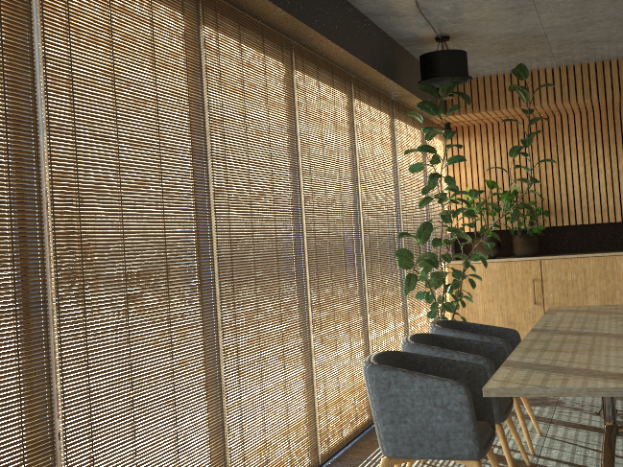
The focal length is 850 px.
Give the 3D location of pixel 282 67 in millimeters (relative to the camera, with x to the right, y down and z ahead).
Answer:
(-200, -1152, 5877)

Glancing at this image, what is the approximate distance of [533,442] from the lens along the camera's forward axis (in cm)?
646

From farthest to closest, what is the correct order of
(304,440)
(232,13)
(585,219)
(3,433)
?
(585,219)
(304,440)
(232,13)
(3,433)

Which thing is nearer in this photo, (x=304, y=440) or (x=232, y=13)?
(x=232, y=13)

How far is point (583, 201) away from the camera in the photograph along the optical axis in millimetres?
10928

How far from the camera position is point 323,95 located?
6.70m

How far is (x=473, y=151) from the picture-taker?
448 inches

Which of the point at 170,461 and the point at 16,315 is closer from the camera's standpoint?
the point at 16,315

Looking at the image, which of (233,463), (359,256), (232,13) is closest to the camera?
(233,463)

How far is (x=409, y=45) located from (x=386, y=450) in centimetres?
481

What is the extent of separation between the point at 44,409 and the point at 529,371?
7.17 feet

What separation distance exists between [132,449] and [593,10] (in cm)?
570

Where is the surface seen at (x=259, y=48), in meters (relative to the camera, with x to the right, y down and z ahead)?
(-0.34, -1.21, 5.52)

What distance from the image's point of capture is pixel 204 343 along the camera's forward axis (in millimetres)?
4518

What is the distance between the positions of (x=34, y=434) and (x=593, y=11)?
6211mm

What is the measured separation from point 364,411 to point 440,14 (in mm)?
3431

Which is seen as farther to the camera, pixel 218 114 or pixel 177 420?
pixel 218 114

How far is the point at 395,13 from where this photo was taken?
7.13 meters

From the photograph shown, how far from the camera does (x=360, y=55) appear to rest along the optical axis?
271 inches

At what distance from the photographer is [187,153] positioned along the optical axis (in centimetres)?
447

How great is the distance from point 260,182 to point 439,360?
155 cm

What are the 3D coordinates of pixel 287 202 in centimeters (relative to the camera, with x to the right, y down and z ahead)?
(-16, -21, 581)

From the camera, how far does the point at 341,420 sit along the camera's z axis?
6.55m
